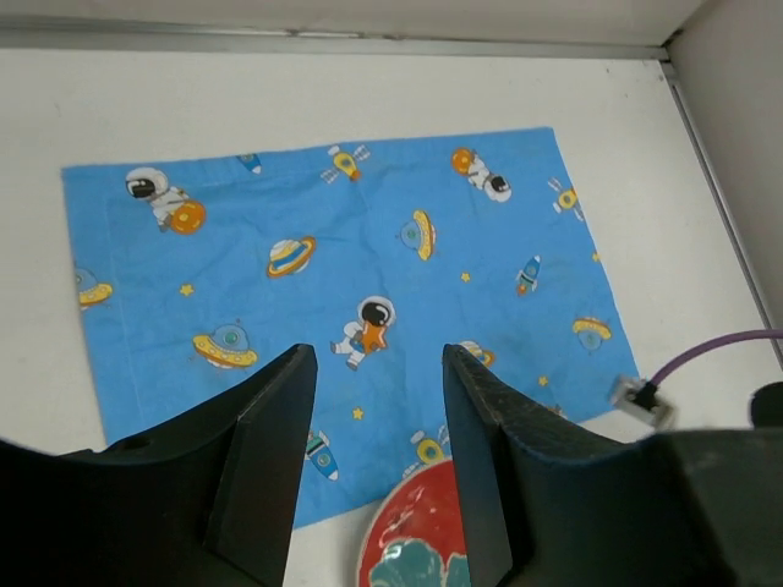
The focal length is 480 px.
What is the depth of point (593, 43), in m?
0.713
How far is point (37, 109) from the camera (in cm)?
43.8
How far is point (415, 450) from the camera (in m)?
0.463
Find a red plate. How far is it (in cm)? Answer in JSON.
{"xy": [414, 541], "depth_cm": 42.7}
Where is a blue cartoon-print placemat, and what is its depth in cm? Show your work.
Position in the image: (379, 251)
Edge pixels: (89, 354), (614, 307)
Apparent size = √((614 - 89)² + (354 - 307)²) = 527 px
Actual size ≈ 55.8 cm
Distance = focal length · actual size / apparent size = 480 · 55.8 / 527 = 50.8 cm
